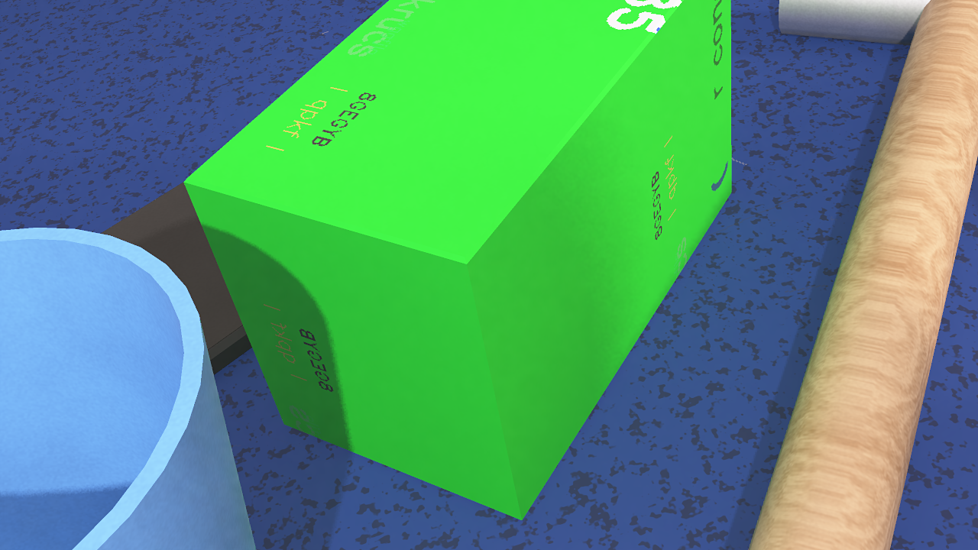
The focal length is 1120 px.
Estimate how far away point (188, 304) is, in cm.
17.2
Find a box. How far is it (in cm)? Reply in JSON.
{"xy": [472, 224], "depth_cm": 20.3}
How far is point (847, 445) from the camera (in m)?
0.219
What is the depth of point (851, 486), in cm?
21.2
